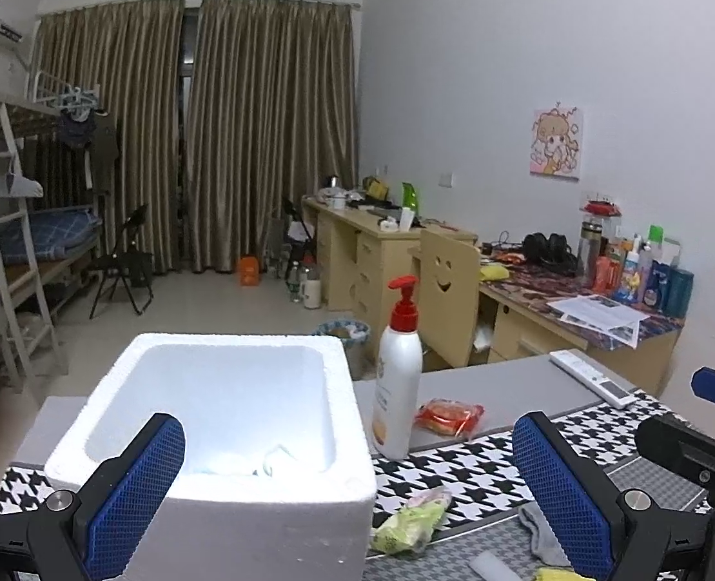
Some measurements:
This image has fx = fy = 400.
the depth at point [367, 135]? 3.54 m.
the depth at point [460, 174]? 2.19 m.
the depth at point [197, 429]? 0.32 m.
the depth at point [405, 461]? 0.41 m.
